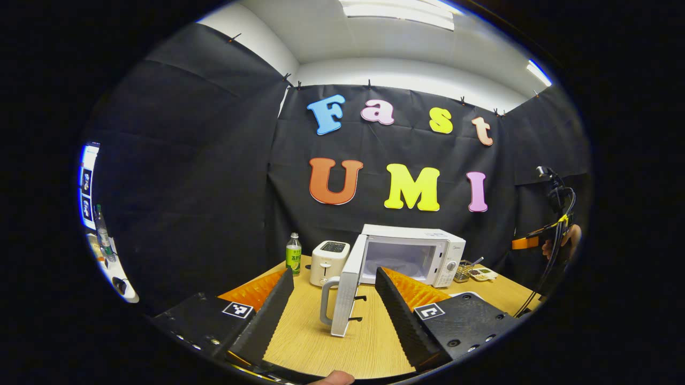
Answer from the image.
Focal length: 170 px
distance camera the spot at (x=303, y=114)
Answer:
I'd say 40.0 inches.
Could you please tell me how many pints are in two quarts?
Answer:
Four pints
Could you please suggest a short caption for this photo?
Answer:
Gripper at a tabletop kitchen setup
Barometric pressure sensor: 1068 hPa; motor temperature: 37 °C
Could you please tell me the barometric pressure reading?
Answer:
The barometric pressure reading is 1068 hPa.
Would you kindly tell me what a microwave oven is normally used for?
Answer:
It is normally used for heating or cooking food quickly.
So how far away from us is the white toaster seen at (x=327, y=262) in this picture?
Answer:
Depth: 21.1 inches.
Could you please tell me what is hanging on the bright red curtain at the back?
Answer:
The curtain at the back is actually black, and colourful letters are hanging on it.
